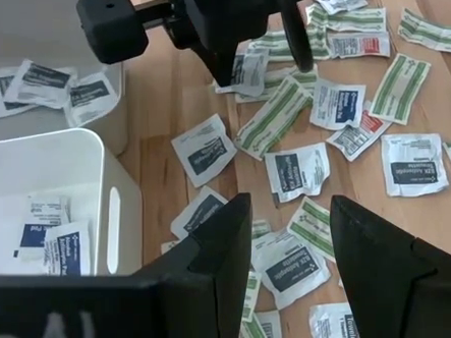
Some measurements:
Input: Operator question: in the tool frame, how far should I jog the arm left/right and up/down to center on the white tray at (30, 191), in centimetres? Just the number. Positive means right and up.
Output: [-22.2, -7.3]
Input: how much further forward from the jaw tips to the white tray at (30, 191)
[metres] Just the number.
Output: 0.168
